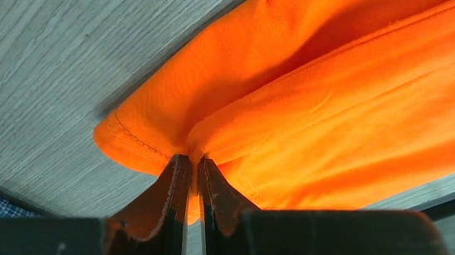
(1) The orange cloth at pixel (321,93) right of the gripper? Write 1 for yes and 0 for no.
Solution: 1
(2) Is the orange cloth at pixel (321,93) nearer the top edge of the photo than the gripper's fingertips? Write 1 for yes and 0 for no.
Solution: 1
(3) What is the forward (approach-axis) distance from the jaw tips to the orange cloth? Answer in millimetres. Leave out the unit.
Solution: 14
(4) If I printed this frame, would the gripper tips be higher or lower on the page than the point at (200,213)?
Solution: higher
